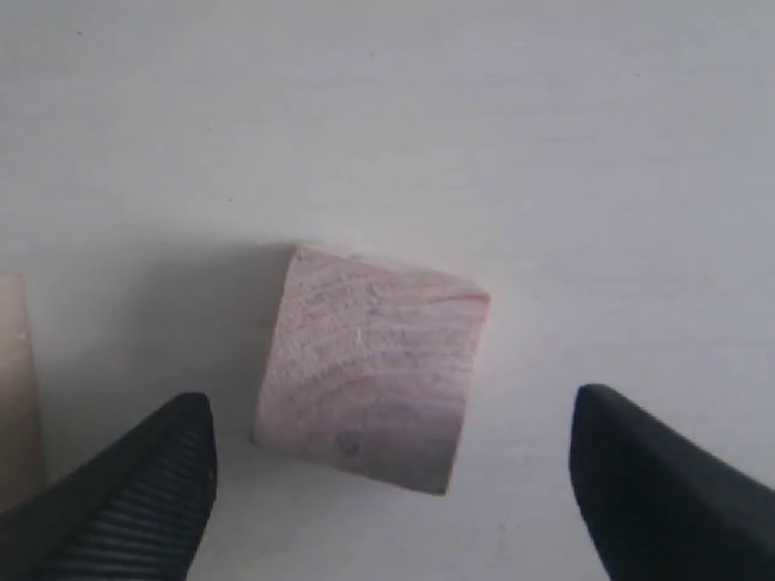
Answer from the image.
The small wood cube — how wide is it in reality? 39 mm.
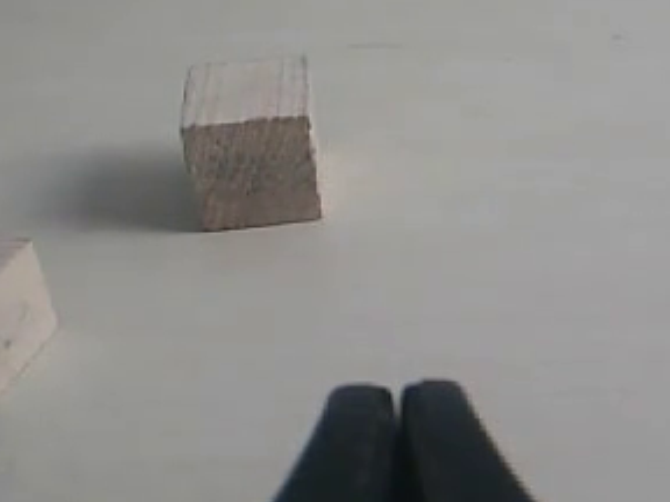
The medium wood cube — how wide is it in reality? 51 mm.
